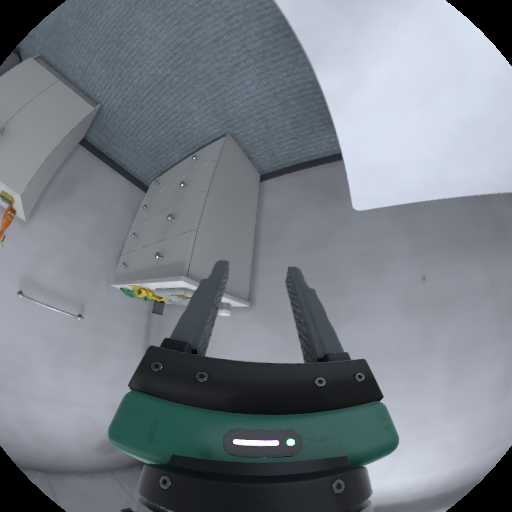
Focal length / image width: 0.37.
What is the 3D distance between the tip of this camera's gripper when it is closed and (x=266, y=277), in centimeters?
83.7

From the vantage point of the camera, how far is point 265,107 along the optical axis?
2.772ft

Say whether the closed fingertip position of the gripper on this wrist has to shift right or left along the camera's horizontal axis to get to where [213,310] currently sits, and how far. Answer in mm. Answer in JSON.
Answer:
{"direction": "left", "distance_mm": 26}

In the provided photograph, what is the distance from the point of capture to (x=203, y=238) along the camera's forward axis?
0.751 m

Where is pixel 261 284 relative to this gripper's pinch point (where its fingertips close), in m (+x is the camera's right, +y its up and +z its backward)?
(0.027, -0.135, -0.828)

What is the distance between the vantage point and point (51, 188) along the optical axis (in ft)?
2.319

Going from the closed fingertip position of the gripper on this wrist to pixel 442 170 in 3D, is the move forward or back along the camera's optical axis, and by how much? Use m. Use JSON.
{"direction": "forward", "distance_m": 0.116}

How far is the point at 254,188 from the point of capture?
1.228 m

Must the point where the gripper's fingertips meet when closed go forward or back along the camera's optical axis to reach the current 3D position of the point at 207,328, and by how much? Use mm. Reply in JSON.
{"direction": "back", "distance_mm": 77}

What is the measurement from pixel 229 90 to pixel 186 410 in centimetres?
117.6

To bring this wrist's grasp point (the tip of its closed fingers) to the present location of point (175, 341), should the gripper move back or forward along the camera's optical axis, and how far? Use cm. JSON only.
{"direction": "back", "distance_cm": 9.9}

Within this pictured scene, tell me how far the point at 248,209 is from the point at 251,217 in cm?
5.2

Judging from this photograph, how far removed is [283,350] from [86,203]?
159.6cm

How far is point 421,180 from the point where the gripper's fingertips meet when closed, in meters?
0.504

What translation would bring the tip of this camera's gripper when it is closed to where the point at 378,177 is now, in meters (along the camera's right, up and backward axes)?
(0.296, 0.205, -0.206)

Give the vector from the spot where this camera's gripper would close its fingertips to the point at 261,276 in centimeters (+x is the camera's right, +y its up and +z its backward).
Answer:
(2.8, -9.5, -84.7)

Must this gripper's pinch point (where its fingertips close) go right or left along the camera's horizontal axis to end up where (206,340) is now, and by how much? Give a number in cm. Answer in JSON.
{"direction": "left", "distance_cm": 2.6}

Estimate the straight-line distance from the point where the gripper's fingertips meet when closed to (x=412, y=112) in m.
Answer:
0.407

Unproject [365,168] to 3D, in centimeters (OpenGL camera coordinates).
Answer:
(25.2, 20.1, -36.0)

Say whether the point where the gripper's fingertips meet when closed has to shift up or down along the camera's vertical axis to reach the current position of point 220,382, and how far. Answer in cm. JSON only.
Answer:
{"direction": "down", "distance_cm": 2.3}
